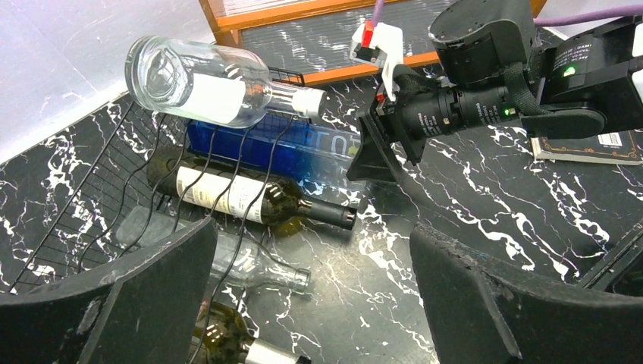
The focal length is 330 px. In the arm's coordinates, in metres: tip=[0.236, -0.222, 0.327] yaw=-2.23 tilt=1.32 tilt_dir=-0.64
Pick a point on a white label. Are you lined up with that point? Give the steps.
White label: at (213, 104)
Going straight down, the gripper lands at: (326, 300)
Error right in the picture: about -0.130 m
Error up in the picture: about 0.208 m
Picture right, in the arm's axes = (cos(yaw), sin(yaw)) = (cos(-2.23), sin(-2.23)) = (-0.612, -0.790)
Picture up, in the arm's axes = (-sin(yaw), cos(yaw)) = (0.790, -0.612)
Move = error right * picture right + error up * picture up = -0.130 * (-0.612, -0.790) + 0.208 * (0.790, -0.612) = (0.244, -0.025) m
New position = tip + move = (0.236, -0.222) + (0.244, -0.025) = (0.480, -0.247) m
Distance to move = sqrt(0.244^2 + (-0.025)^2) = 0.245 m
Lined up (within 0.02 m)? 0.245 >= 0.02, so no
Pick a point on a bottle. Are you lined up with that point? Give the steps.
Bottle: at (199, 81)
Going straight down, the gripper lands at: (326, 300)
Error right in the picture: about -0.148 m
Error up in the picture: about 0.235 m
Picture right, in the arm's axes = (cos(yaw), sin(yaw)) = (cos(-2.23), sin(-2.23)) = (-0.612, -0.790)
Picture up, in the arm's axes = (-sin(yaw), cos(yaw)) = (0.790, -0.612)
Move = error right * picture right + error up * picture up = -0.148 * (-0.612, -0.790) + 0.235 * (0.790, -0.612) = (0.276, -0.027) m
New position = tip + move = (0.236, -0.222) + (0.276, -0.027) = (0.512, -0.249) m
Distance to move = sqrt(0.276^2 + (-0.027)^2) = 0.277 m
Lined up (within 0.02 m)? 0.277 >= 0.02, so no
